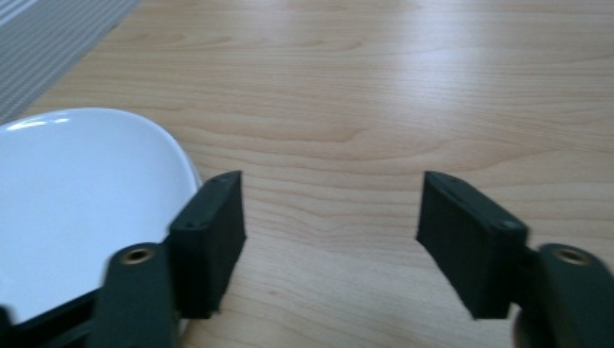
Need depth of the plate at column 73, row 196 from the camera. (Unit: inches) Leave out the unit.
7.3
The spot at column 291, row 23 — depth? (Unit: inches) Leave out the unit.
11.4
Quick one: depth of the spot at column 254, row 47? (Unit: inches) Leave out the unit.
10.8
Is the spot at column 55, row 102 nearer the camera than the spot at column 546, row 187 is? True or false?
False
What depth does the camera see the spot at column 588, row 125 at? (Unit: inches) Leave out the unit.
7.2
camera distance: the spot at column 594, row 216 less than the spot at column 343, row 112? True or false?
True
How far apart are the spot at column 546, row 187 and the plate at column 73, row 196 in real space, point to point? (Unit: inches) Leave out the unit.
10.4
